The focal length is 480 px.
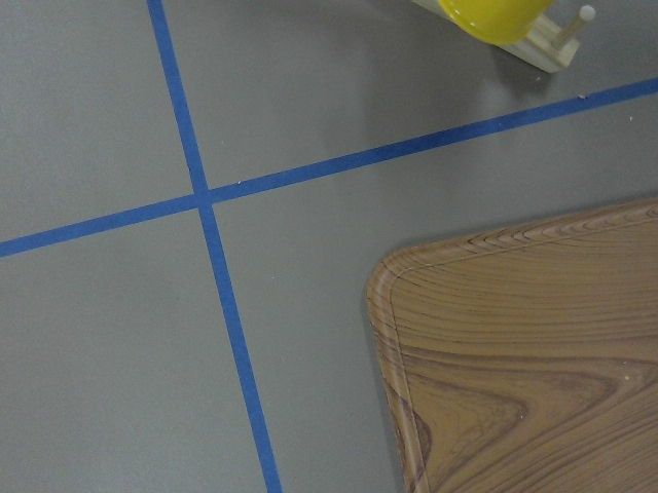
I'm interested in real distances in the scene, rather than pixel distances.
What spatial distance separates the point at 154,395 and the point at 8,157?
7.59 inches

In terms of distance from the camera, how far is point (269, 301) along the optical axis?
32.4cm

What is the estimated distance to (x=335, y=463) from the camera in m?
0.322

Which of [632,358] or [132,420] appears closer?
[632,358]

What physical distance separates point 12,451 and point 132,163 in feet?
0.706

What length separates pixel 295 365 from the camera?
1.060ft

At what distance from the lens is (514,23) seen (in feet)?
0.834

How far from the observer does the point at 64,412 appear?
1.071ft

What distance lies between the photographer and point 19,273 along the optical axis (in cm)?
32.8

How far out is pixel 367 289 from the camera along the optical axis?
31.4cm

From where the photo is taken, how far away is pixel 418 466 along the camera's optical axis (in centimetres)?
30.8

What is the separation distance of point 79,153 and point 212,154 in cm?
9.1

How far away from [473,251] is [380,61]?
0.142m

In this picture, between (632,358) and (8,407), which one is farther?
(8,407)

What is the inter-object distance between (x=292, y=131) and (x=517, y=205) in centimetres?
16.0

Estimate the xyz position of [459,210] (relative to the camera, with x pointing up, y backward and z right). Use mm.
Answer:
(26, -322, 88)

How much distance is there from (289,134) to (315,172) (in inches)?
1.23

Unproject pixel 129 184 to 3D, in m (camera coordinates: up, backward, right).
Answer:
(0.044, -0.326, -0.137)

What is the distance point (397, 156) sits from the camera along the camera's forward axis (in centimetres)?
32.3

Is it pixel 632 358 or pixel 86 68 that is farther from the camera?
pixel 86 68

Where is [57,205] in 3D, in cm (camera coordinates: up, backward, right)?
(2.9, -32.7, -18.7)
